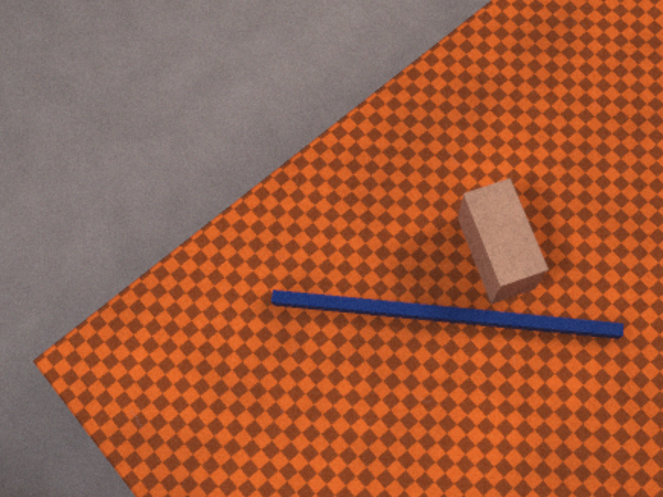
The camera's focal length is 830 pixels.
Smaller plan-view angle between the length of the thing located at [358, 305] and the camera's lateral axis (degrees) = 7 degrees
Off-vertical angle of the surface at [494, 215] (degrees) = 90 degrees
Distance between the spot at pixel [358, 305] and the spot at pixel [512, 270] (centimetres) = 11 cm
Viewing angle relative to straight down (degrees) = 18 degrees
